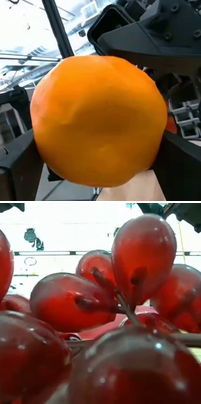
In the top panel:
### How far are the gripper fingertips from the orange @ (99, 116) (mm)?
Roughly 40mm

